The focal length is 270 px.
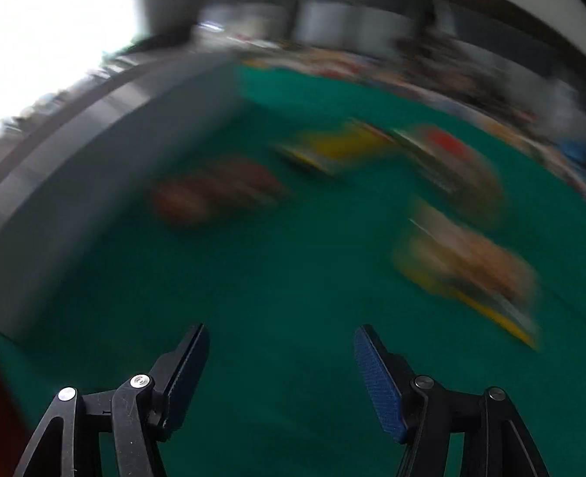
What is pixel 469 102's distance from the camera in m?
0.693

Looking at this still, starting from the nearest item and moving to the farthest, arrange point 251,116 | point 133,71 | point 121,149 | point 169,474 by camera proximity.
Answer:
point 169,474
point 121,149
point 251,116
point 133,71

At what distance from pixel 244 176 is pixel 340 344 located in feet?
0.568

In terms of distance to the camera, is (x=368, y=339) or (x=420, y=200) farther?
(x=420, y=200)

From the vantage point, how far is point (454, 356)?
0.137 metres

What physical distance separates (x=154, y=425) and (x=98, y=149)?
0.249m

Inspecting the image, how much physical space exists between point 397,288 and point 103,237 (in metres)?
0.251

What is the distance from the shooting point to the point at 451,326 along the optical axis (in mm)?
151

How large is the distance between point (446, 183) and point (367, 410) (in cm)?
23.2

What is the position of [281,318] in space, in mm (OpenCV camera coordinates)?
(-7, 49, 158)

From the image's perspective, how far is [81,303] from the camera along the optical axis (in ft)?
0.524

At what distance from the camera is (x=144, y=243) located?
0.646 feet

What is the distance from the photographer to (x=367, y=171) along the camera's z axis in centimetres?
25.3

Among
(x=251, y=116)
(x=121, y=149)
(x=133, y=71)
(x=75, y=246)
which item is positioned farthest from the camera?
(x=133, y=71)

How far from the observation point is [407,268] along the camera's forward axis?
0.592 ft

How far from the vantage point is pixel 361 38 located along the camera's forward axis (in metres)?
0.928

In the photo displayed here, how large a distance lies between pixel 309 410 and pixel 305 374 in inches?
0.83

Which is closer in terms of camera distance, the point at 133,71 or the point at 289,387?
the point at 289,387

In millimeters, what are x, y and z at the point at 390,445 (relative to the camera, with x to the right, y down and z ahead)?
(56, 110, 107)

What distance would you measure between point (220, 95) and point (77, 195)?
0.769 ft

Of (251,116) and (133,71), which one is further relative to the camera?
(133,71)

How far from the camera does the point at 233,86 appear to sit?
0.348 metres

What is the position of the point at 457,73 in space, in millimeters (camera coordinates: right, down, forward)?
(581, -592, 682)
